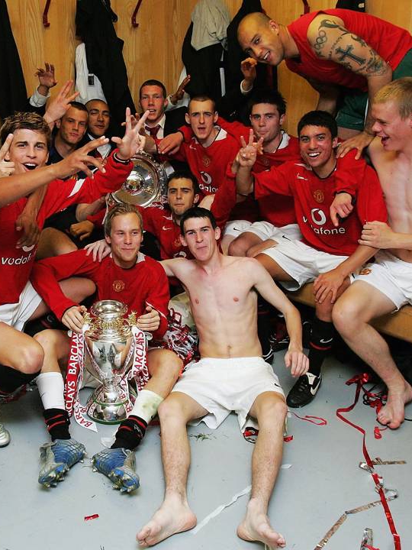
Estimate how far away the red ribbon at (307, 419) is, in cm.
282.0
